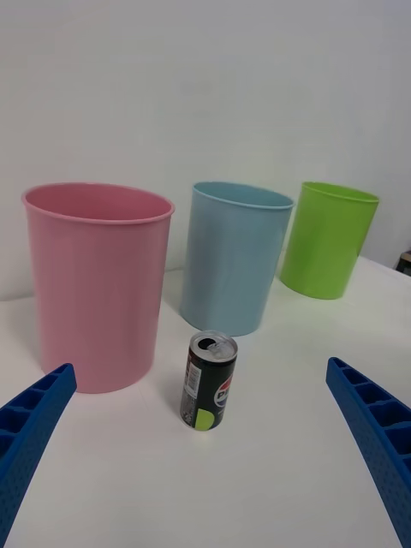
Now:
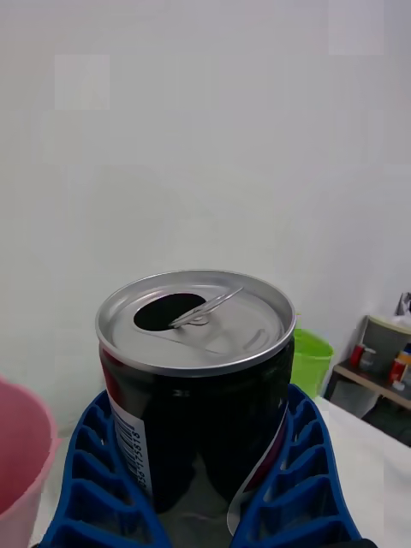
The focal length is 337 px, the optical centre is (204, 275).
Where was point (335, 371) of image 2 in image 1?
[402, 258]
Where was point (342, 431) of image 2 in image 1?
[392, 286]
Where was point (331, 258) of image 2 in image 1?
[396, 136]
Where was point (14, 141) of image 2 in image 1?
[115, 35]
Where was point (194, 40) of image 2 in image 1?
out of view
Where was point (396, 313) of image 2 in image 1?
out of view
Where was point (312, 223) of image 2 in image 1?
[373, 97]
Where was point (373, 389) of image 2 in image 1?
out of view
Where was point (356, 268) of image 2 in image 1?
out of view
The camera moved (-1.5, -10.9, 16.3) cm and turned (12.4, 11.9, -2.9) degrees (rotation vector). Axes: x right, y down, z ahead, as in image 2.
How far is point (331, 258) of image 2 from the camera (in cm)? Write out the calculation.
In image 1: (396, 136)
Lens distortion: small
Corrected for the turn = (396, 136) rotated by (-12.4, -11.9, 2.9) degrees = (308, 230)
Disparity in y = 230 - 258 = -28 px
Pixels from centre = 230 - 275 = -45 px
Depth = (focal length * move down - pixels from centre * move ahead) / disparity = (337 * (-10.9) - (-45) * 16.3) / (-28) = (-3673.3 - (-733.5)) / (-28) = -2939.8 / (-28) = 105.0 cm
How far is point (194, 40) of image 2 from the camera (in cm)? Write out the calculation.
In image 1: out of view, so can't triangulate
Depth by eye: about 49.0 cm
